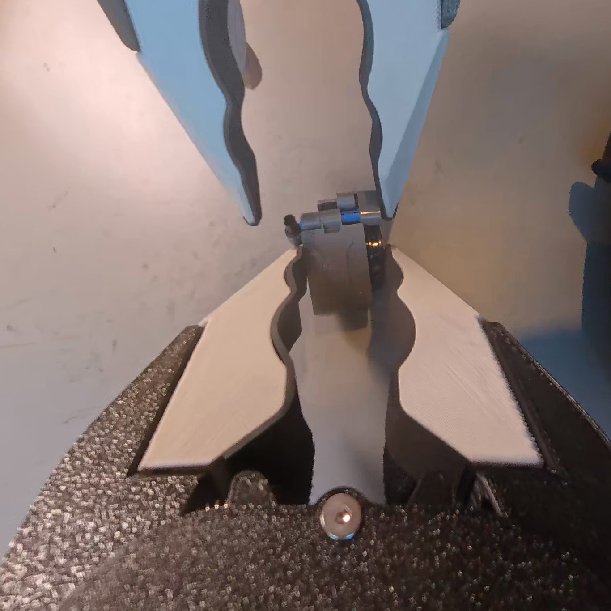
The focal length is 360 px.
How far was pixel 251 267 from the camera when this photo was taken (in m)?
0.187

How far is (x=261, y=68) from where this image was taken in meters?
0.201

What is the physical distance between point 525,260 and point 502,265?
0.036ft

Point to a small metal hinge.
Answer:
[337,267]

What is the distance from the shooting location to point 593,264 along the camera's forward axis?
5.87 inches

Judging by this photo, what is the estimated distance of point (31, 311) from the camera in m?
0.210

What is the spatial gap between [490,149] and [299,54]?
0.119 meters

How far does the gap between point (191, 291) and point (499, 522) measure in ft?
0.556

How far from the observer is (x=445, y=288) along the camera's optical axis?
0.104 m

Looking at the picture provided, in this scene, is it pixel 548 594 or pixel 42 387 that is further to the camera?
pixel 42 387

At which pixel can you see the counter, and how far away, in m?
(62,230), 0.213 m

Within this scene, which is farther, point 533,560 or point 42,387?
point 42,387

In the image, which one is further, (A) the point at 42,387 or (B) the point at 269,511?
(A) the point at 42,387

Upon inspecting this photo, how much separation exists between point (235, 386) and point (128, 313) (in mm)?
139

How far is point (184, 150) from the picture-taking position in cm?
20.5

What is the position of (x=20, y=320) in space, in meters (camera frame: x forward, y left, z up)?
(0.211, 0.145, -0.006)

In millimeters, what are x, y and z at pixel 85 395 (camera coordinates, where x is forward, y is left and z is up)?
(197, 105, -43)

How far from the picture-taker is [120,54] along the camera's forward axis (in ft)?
0.731

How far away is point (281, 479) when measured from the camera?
169 millimetres
